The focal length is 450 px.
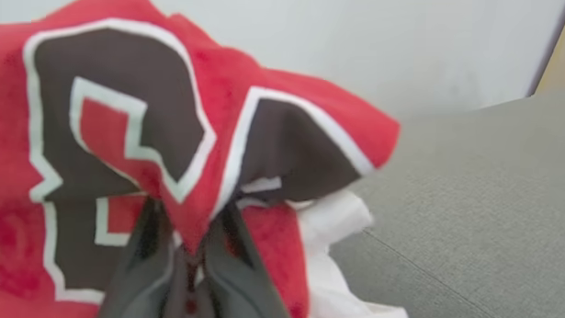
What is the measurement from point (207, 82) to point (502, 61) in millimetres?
1474

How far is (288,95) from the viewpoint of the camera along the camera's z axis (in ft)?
0.297

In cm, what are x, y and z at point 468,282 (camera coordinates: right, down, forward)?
(17.8, 12.2, 48.1)

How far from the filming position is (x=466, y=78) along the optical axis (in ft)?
4.306

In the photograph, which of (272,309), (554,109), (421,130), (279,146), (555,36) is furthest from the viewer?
(555,36)

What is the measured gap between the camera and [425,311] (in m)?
0.480

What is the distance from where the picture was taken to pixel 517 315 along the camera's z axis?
17.83 inches

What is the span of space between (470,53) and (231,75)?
4.226ft

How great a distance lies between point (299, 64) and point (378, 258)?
458 millimetres

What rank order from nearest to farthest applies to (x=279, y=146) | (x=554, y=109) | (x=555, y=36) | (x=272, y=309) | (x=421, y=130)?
(x=272, y=309) → (x=279, y=146) → (x=421, y=130) → (x=554, y=109) → (x=555, y=36)

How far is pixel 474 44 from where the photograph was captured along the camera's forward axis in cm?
125.1

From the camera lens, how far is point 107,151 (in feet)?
0.289

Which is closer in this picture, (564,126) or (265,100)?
(265,100)

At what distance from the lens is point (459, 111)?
1371 millimetres

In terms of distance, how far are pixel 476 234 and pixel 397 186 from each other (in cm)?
10.3

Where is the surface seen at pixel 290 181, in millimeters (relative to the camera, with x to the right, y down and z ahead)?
(2, 5, 98)

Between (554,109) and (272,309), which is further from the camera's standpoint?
(554,109)

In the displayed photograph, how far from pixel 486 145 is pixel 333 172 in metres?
0.666

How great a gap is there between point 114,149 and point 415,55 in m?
1.096

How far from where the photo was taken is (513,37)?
1375 millimetres

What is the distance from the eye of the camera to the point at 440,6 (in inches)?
42.41

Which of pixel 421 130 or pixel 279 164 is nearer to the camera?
pixel 279 164

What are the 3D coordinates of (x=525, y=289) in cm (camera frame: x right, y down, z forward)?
(22.5, 12.4, 47.1)
